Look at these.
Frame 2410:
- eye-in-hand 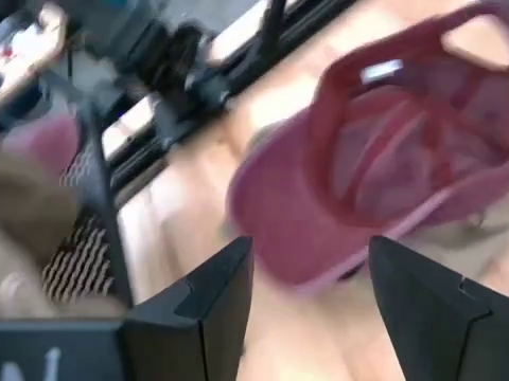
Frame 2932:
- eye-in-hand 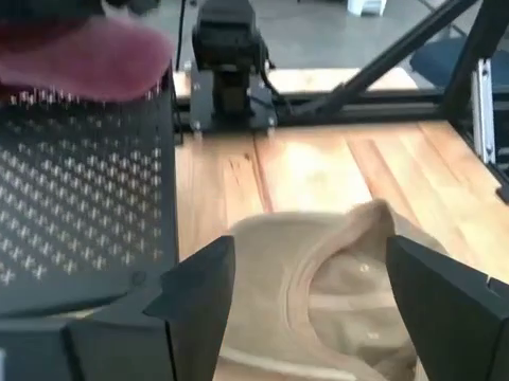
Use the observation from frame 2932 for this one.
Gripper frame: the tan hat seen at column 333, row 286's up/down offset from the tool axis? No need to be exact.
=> 0.15 m down
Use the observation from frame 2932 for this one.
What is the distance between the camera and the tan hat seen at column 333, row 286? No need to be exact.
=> 0.34 m
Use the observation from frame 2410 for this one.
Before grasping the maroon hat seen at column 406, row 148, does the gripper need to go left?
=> no
